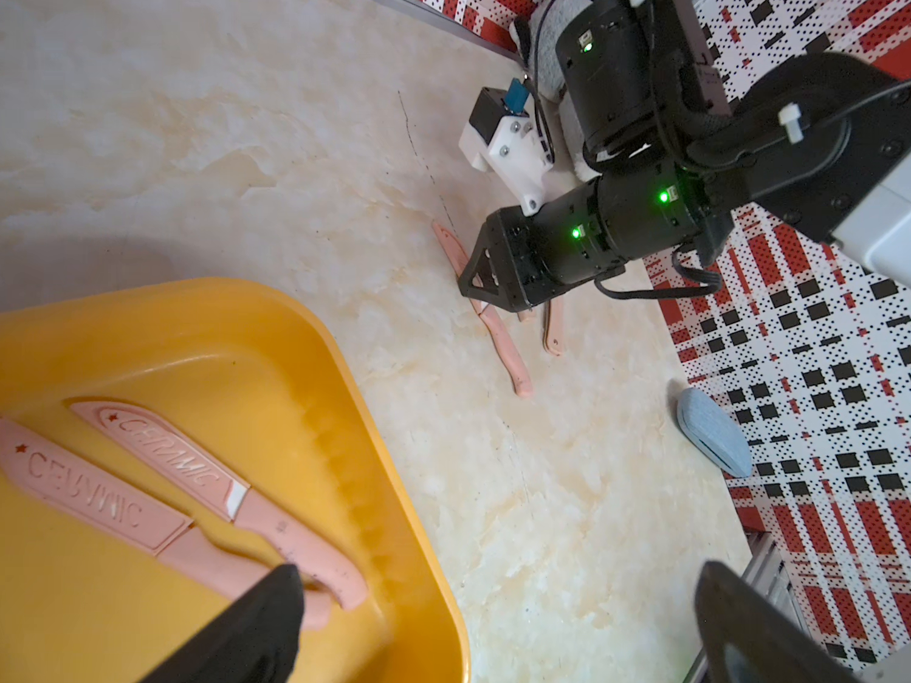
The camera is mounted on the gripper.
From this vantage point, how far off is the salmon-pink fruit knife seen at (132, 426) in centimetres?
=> 20.4 centimeters.
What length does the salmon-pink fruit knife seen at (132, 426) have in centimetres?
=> 16.9 centimeters.
